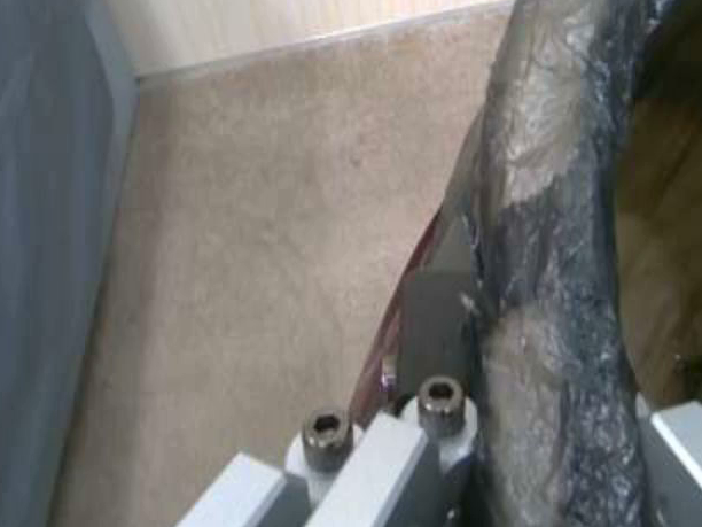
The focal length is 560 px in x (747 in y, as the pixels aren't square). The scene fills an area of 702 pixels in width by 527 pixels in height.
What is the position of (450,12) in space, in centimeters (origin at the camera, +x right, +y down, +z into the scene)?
(15.1, -28.2, 82.4)

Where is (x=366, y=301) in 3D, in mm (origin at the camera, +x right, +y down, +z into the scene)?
(19, 30, 607)

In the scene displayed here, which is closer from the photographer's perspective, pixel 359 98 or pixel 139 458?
pixel 139 458

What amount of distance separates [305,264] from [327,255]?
0.026 metres

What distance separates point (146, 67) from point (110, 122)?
0.209 meters

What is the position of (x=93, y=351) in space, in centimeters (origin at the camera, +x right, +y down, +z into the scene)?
(-27.4, 7.1, 64.0)

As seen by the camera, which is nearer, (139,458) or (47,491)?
(47,491)

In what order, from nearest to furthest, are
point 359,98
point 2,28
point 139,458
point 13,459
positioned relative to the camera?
point 13,459
point 2,28
point 139,458
point 359,98

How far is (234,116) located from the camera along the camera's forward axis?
79.5 centimetres

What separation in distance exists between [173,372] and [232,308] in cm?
7.7

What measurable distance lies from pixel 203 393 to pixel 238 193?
0.211 metres

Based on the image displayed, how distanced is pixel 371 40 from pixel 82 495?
0.568 metres

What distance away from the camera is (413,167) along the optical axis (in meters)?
0.691

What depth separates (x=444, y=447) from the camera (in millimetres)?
99

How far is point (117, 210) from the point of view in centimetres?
74.1

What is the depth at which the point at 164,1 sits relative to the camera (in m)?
0.792

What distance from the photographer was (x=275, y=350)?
23.50 inches

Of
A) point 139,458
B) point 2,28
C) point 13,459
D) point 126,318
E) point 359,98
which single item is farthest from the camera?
point 359,98

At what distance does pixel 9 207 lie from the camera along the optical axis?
457 millimetres

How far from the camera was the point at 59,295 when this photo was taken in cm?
50.2

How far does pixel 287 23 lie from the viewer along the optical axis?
821mm

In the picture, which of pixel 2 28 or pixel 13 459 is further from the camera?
pixel 2 28

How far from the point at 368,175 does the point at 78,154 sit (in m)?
0.311
